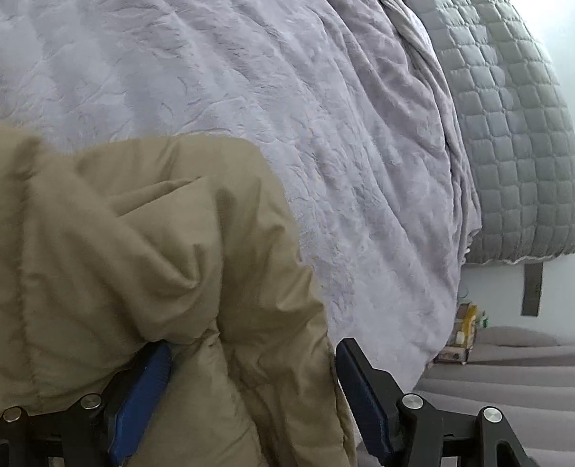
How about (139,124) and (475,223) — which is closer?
(139,124)

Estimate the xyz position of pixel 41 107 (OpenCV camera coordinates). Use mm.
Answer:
(-164, -94, 133)

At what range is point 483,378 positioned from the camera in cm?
83.5

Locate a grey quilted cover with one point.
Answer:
(512, 122)

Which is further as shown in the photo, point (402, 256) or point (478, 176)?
point (478, 176)

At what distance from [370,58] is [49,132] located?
49.2cm

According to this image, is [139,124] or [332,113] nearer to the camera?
[139,124]

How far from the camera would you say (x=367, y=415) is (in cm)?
7.7

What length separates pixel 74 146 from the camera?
0.497ft

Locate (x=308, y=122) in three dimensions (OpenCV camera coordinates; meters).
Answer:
(0.027, -0.131, 0.327)

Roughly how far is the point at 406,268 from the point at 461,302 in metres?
0.90

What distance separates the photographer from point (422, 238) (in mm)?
462

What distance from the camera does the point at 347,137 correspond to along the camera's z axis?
38.2cm

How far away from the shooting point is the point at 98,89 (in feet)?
0.54

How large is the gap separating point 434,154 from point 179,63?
44.9 centimetres

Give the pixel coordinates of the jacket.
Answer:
(61,251)

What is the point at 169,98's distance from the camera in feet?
0.68

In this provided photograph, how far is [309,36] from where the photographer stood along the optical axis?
0.35 m

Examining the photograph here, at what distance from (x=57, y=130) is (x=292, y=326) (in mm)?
193
